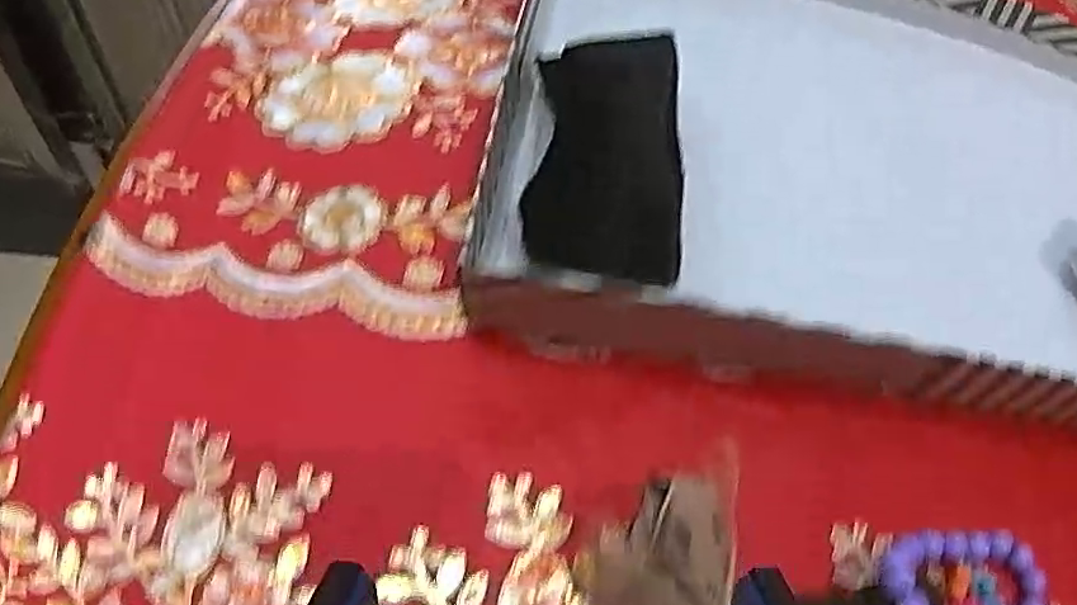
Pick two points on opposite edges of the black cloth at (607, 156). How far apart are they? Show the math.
Physical size ≈ 4.4 cm
Endpoints: (544, 153), (680, 160)
Apparent size = √((680 − 544)² + (160 − 153)²) = 136 px
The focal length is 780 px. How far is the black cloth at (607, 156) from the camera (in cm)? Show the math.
Distance from the camera = focal length × physical size ÷ apparent size = 780 × 4.4 ÷ 136 = 25.2 cm
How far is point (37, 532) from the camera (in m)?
0.206
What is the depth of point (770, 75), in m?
0.311
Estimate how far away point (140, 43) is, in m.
0.990
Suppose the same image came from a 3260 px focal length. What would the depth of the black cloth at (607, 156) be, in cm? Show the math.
Distance from the camera = focal length × physical size ÷ apparent size = 3260 × 4.4 ÷ 136 = 105.5 cm
